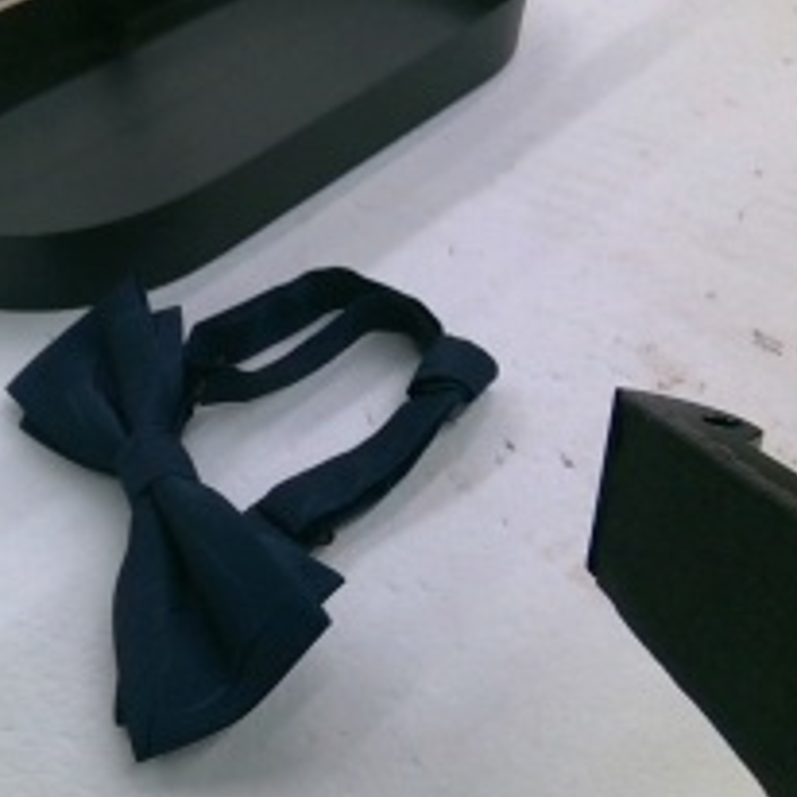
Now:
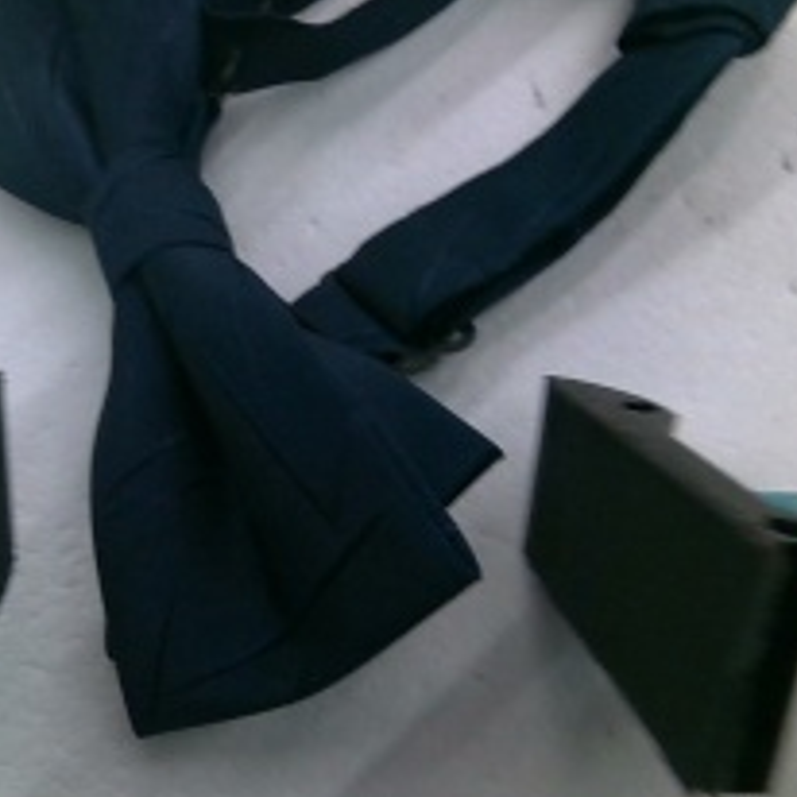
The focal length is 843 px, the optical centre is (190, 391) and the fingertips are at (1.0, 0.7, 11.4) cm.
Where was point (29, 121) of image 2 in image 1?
[79, 409]
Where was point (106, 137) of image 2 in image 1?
[131, 419]
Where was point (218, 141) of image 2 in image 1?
[191, 428]
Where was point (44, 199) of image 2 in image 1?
[87, 453]
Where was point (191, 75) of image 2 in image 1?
[178, 391]
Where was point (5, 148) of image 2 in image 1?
[64, 423]
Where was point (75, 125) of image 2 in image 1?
[110, 413]
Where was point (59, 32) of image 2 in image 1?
[100, 363]
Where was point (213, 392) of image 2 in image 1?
[192, 551]
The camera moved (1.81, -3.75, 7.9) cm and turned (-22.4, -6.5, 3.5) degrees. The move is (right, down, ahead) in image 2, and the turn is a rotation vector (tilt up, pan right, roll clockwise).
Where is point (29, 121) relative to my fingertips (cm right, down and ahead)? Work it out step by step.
Same point in image 1: (79, 409)
Lens distortion: small
Corrected for the turn = (79, 409) rotated by (22.4, 6.5, -3.5) degrees = (163, 70)
Shift in x = 163 − 29 = 134 px
Pixels from centre = 163 − 190 = -27 px
Depth = (focal length × move right − pixels from centre × move ahead) / shift = (843 × 1.81 − (-27) × 7.9) / 134 = (1525.83 − (-213.3)) / 134 = 1739.13 / 134 = 13.0 cm
Right of the camera = (x − centre x) × depth / focal length = (29 − 190) × 13.0 / 843 = -2.5 cm
Down from the camera = (y − centre y) × depth / focal length = (121 − 391) × 13.0 / 843 = -4.2 cm
From the fingertips = (right, down, depth) − fingertips = (-2.5, -4.2, 13.0) − (1.0, 0.7, 11.4) = (-3.5, -4.9, 1.6) cm
Would closing now pinch that exact spot? no
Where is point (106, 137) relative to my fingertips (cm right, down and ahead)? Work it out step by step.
Same point in image 1: (131, 419)
Lens distortion: small
Corrected for the turn = (131, 419) rotated by (22.4, 6.5, -3.5) degrees = (219, 77)
Shift in x = 219 − 106 = 113 px
Pixels from centre = 219 − 190 = 29 px
Depth = (focal length × move right − pixels from centre × move ahead) / shift = (843 × 1.81 − 29 × 7.9) / 113 = (1525.83 − 229.1) / 113 = 1296.73 / 113 = 11.5 cm
Right of the camera = (x − centre x) × depth / focal length = (106 − 190) × 11.5 / 843 = -1.1 cm
Down from the camera = (y − centre y) × depth / focal length = (137 − 391) × 11.5 / 843 = -3.5 cm
From the fingertips = (right, down, depth) − fingertips = (-1.1, -3.5, 11.5) − (1.0, 0.7, 11.4) = (-2.1, -4.2, 0.1) cm
Would closing now pinch that exact spot? no
